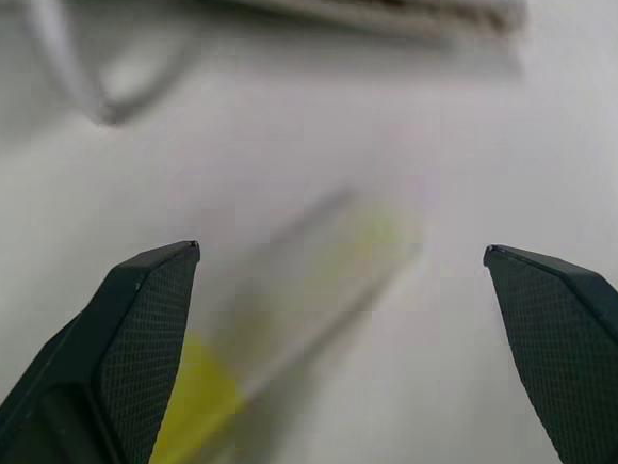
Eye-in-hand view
the highlighter at x=281, y=339 z distance from camera ... 13.1 centimeters
the point at x=579, y=294 depth value ... 7.2 centimeters
farther object (the point at x=106, y=459 | the point at x=366, y=306) ... the point at x=366, y=306
